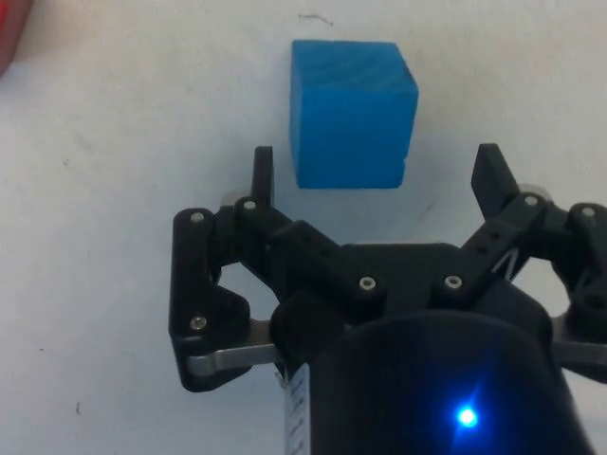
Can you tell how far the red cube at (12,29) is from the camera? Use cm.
22.9 cm
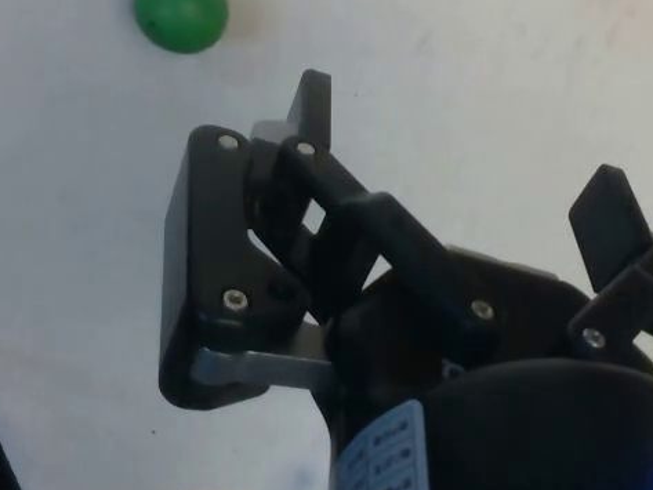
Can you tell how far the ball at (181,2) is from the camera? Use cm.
38.4 cm
